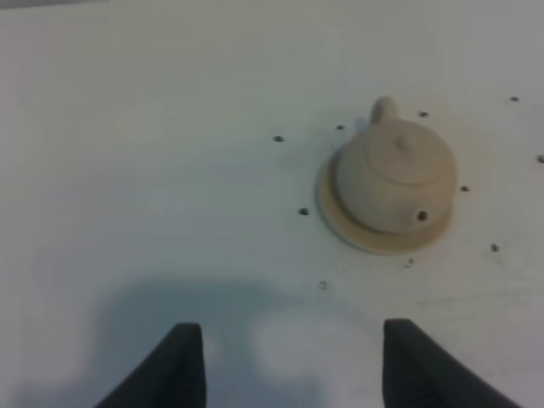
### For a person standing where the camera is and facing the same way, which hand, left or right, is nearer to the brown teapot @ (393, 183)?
Right

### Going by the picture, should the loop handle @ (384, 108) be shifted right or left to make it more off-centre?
Right

